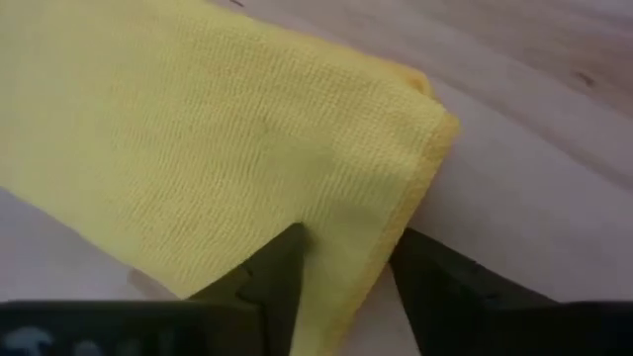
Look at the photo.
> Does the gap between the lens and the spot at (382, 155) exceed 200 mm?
No
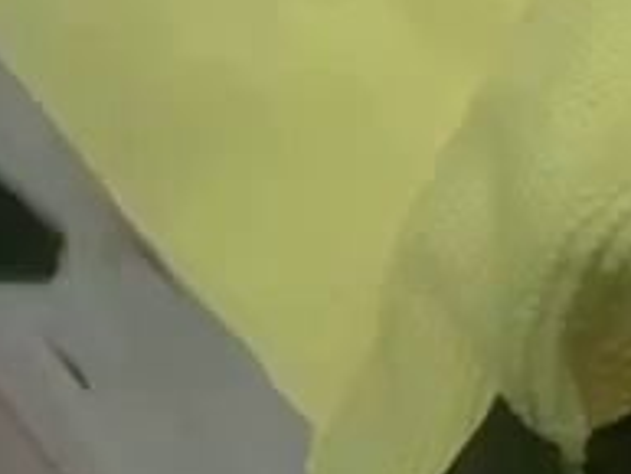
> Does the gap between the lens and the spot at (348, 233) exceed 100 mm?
Yes
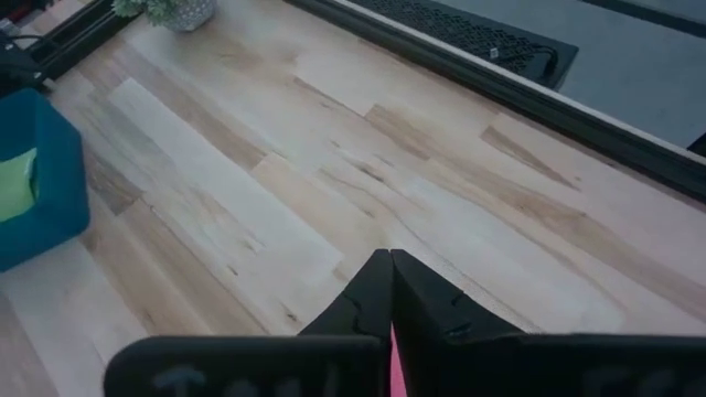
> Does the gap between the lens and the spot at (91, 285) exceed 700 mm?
No
